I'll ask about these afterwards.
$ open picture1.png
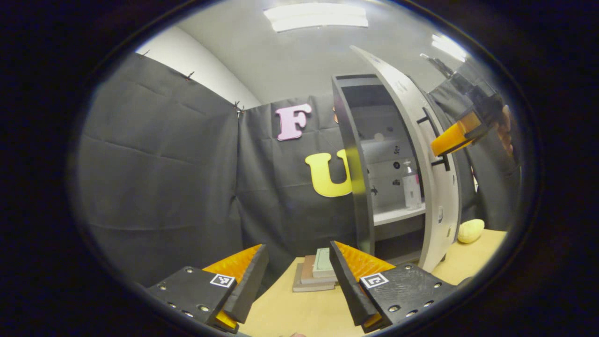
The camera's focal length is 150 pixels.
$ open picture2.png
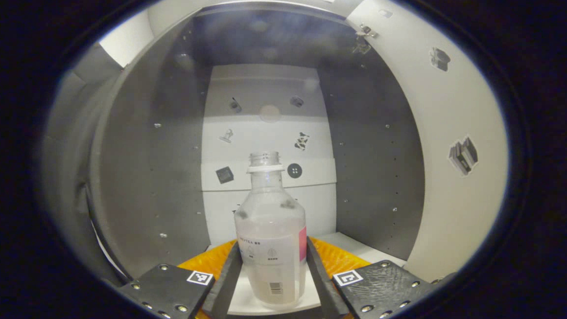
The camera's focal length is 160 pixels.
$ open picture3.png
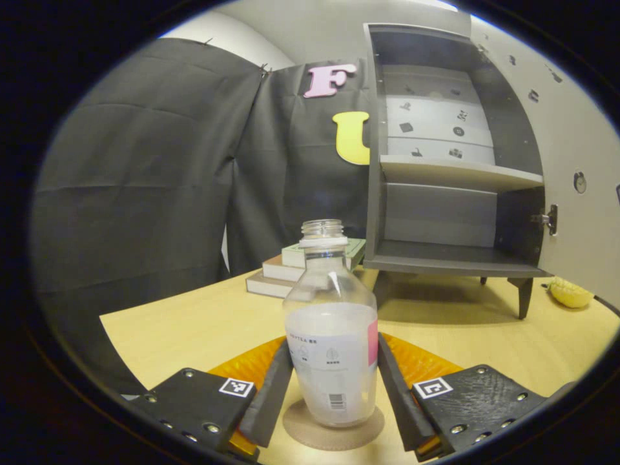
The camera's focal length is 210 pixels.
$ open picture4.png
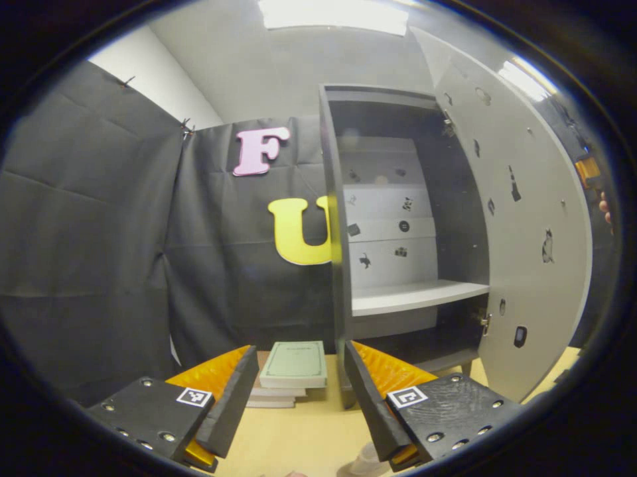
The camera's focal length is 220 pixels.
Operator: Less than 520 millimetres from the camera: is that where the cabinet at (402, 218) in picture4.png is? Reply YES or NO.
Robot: NO
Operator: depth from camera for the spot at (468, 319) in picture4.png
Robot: Approx. 468 millimetres
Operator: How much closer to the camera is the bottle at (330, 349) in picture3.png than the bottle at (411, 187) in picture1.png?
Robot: 329 millimetres
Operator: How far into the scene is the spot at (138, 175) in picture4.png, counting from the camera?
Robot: Approx. 676 millimetres
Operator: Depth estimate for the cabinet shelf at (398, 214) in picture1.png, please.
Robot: Approx. 431 millimetres
